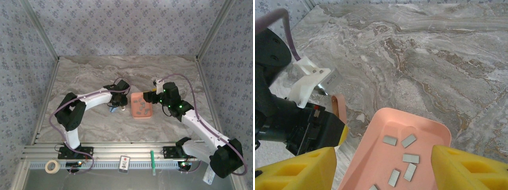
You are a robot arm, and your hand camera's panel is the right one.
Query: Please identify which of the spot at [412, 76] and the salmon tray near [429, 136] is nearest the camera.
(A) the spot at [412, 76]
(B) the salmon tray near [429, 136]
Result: B
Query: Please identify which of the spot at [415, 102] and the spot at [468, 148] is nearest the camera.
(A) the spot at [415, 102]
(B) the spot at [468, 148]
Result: B
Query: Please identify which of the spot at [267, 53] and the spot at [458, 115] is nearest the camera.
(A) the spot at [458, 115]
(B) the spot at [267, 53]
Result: B
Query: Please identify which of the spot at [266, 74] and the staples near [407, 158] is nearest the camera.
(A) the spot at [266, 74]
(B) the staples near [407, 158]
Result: A
